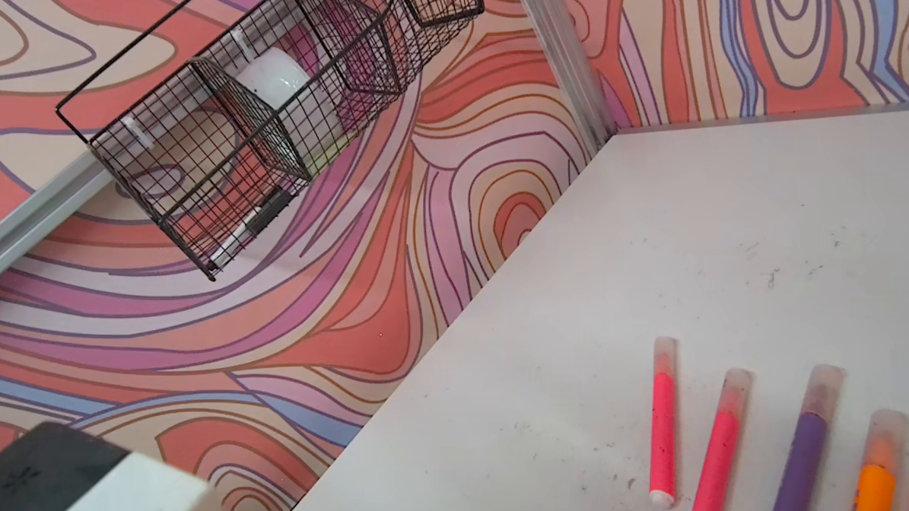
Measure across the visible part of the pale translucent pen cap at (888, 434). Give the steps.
Real span ~ 3.5 cm
Opposite edges: (881, 468), (893, 410)
Apparent span = sqrt((893 - 881)**2 + (468 - 410)**2) = 59 px
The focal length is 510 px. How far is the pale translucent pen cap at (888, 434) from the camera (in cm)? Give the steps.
Distance = focal length * real span / apparent span = 510 * 3.5 / 59 = 30.3 cm
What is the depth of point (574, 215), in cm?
64.5
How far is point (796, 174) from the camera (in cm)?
47.9
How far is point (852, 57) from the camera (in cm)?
49.6
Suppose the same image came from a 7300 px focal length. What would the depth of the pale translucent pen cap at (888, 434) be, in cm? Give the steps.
Distance = focal length * real span / apparent span = 7300 * 3.5 / 59 = 433.1 cm
